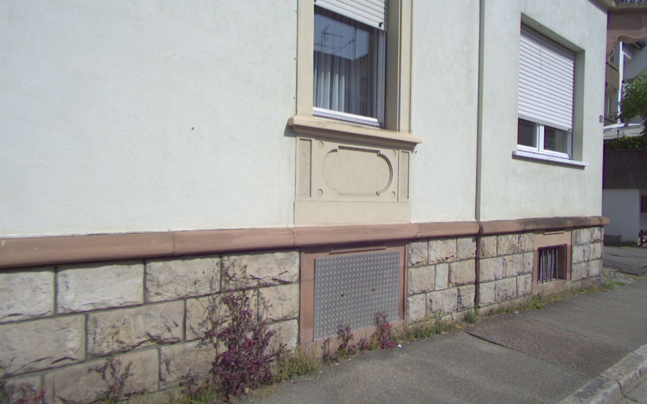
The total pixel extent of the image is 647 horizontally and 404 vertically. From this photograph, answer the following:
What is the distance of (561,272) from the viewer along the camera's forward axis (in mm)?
6320

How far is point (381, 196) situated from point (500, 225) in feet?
6.05

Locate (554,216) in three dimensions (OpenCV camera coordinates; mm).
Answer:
(3256, 200, 5829)

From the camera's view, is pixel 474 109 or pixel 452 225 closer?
pixel 452 225

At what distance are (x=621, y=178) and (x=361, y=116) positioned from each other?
13.8 metres

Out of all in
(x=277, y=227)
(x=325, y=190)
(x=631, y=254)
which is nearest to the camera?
(x=277, y=227)

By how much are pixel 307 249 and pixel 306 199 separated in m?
0.38

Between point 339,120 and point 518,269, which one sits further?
point 518,269

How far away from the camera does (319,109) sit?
3.78 metres

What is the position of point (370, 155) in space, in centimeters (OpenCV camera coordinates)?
(43, -41, 386)

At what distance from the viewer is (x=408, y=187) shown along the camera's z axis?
4.16 m

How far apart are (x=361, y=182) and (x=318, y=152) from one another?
1.79 ft

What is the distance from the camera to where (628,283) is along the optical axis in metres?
7.57

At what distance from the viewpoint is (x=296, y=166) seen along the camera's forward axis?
3345 mm

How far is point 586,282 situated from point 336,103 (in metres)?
5.12

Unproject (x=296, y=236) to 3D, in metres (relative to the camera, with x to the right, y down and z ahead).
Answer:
(-0.20, 0.25, 3.20)

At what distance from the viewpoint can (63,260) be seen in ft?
7.61

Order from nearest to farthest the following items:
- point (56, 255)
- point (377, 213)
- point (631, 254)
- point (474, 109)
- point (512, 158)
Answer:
1. point (56, 255)
2. point (377, 213)
3. point (474, 109)
4. point (512, 158)
5. point (631, 254)

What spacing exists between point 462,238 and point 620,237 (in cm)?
1304

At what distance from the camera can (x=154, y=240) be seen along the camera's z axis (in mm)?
2601

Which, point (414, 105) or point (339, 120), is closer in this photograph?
point (339, 120)

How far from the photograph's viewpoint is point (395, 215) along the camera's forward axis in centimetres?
402

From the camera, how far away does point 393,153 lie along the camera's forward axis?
4.02 metres
